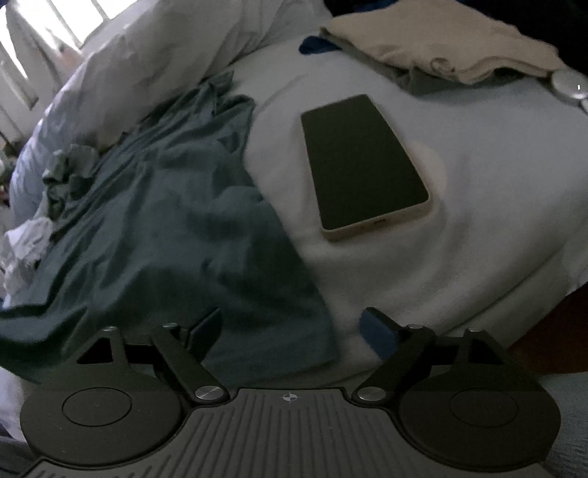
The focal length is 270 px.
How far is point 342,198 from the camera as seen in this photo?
17.1 cm

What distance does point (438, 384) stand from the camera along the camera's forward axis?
0.180 ft

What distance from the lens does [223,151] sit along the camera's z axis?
0.788 ft

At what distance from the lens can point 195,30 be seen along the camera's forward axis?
0.522 metres

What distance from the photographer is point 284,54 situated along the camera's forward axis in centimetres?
46.0

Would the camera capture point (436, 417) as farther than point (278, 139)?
No

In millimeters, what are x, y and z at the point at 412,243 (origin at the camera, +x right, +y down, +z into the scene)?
(67, -3, 142)

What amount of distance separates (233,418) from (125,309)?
179 mm

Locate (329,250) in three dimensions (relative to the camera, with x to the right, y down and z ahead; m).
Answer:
(0.022, 0.001, 0.161)

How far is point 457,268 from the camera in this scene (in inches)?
4.92

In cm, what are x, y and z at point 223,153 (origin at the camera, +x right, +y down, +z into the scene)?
(-6.3, -8.7, 23.8)

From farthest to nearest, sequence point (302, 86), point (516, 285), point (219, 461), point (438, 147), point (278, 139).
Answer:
point (302, 86) > point (278, 139) > point (438, 147) > point (516, 285) > point (219, 461)

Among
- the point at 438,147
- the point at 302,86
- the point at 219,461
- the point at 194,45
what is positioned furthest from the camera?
the point at 194,45

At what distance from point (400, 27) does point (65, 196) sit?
0.800m

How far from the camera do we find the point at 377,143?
0.187m

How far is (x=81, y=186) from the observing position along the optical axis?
459 millimetres

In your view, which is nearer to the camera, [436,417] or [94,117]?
[436,417]

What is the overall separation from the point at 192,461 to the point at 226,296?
0.130 m

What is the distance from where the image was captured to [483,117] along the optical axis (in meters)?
0.169

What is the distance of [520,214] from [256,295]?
0.538 ft

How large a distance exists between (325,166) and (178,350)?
0.159 meters

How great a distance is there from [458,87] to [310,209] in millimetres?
199

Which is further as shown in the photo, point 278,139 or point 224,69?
point 224,69
